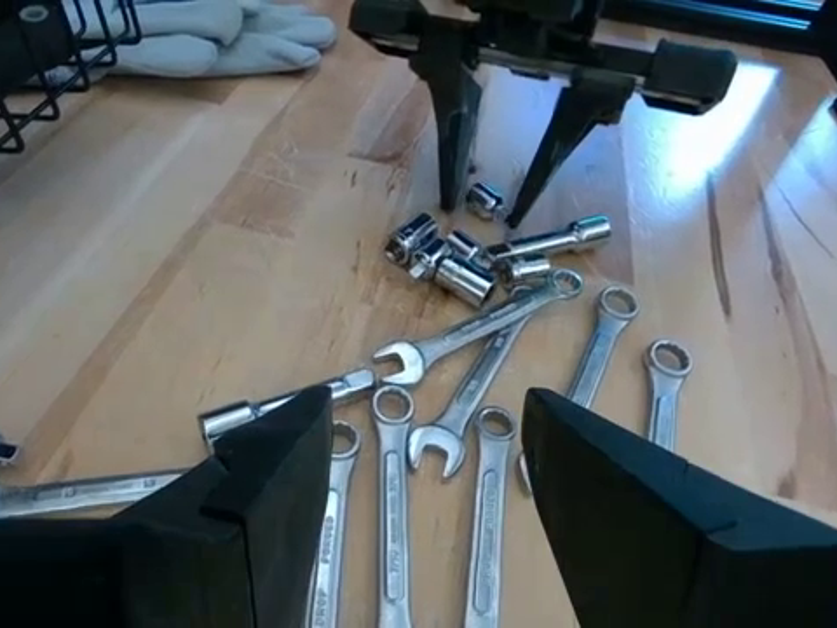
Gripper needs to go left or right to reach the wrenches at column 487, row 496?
It's right for the wrenches at column 487, row 496.
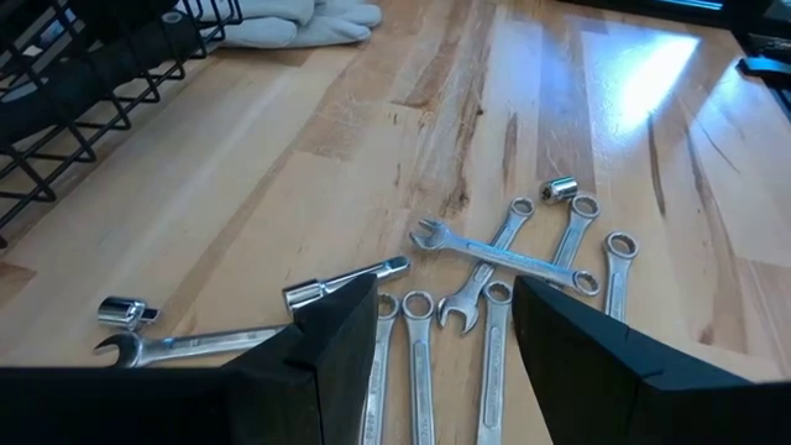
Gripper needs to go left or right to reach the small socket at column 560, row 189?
It's right for the small socket at column 560, row 189.
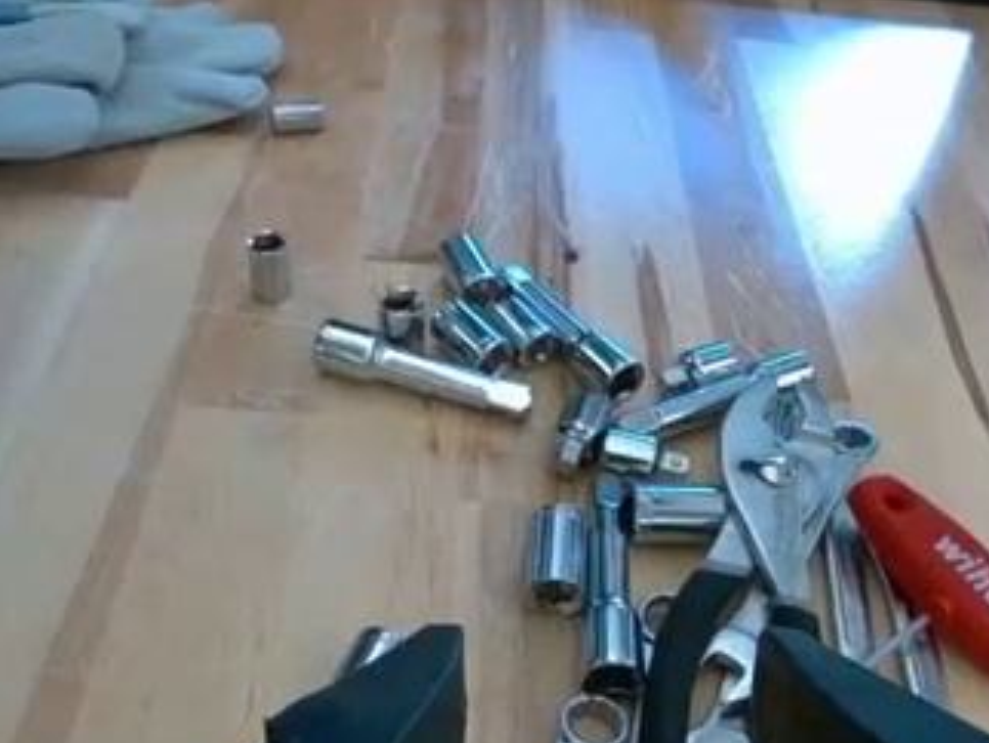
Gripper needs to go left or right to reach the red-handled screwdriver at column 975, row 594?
It's right for the red-handled screwdriver at column 975, row 594.
